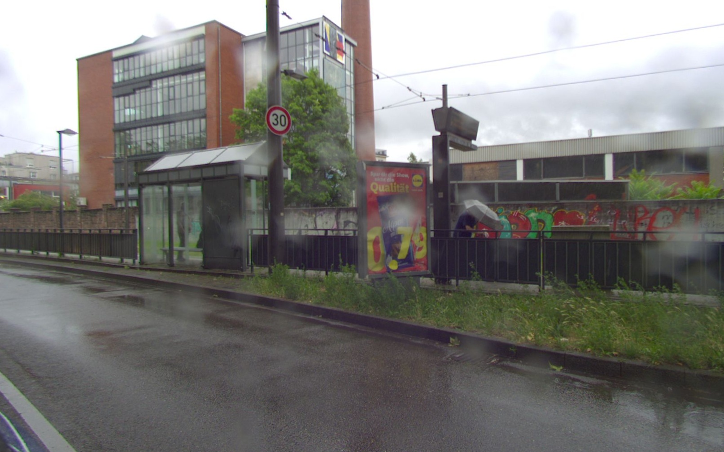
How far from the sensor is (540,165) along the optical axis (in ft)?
73.0

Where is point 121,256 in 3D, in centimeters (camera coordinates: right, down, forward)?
(-710, 88, 1344)

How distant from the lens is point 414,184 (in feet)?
24.7

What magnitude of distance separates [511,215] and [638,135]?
29.1 ft

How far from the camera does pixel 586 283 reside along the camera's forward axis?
22.2 ft

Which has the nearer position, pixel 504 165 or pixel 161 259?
pixel 161 259

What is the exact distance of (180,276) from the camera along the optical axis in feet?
36.8

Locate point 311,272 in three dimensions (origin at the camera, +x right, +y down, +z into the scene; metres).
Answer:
(-0.99, 0.89, 8.93)

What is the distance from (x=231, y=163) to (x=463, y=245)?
5914mm

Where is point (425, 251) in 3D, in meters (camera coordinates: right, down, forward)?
(1.08, 0.41, 7.57)

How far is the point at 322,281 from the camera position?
7741mm

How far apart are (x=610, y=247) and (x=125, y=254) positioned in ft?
41.6

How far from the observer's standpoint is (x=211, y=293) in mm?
9129

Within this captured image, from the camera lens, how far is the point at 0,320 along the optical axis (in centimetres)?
725

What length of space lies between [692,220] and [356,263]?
42.2 ft

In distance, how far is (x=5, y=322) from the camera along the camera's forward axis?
23.0 ft

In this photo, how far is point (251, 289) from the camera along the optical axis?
873 cm

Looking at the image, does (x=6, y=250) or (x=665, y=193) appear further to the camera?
(x=6, y=250)

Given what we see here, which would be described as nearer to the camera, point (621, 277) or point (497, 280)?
point (621, 277)

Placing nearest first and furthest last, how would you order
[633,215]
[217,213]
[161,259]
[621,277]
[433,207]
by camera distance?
[621,277] < [433,207] < [217,213] < [161,259] < [633,215]

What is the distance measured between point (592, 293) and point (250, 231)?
7.24m

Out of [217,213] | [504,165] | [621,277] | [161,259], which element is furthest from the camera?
[504,165]

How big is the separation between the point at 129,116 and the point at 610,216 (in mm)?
42765
